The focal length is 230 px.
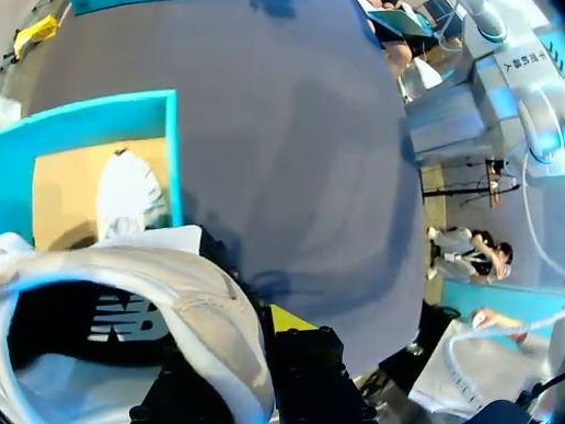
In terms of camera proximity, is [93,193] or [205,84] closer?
[93,193]

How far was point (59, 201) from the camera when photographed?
24.6cm

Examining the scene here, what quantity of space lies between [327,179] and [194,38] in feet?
1.36

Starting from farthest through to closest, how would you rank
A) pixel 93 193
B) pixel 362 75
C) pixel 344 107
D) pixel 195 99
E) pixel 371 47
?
pixel 371 47, pixel 362 75, pixel 344 107, pixel 195 99, pixel 93 193

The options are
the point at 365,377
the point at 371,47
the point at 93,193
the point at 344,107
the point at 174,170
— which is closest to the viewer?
the point at 174,170

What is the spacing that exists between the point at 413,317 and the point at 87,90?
3.298ft

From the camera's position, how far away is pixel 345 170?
484mm

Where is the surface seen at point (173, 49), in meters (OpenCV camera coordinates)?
(-0.206, -0.331, 0.343)

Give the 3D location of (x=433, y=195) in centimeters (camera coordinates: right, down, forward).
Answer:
(99.4, -11.2, 128.7)

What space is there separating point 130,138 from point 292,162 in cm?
29.3

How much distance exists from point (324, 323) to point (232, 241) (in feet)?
0.87

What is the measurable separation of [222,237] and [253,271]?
8.0 centimetres

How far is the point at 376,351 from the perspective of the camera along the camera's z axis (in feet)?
1.70

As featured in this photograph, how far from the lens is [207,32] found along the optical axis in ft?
1.22

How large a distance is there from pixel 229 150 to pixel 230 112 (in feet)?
0.25

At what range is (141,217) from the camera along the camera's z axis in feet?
0.81

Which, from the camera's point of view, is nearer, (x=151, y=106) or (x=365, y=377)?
(x=151, y=106)

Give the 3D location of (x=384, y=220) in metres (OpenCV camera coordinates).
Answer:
(0.252, 0.020, 0.530)

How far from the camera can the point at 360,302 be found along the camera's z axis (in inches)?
19.30

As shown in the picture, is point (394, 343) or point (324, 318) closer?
point (324, 318)

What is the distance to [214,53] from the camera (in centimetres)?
37.8

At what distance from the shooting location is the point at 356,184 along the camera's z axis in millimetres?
495

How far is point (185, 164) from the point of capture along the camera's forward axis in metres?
0.35
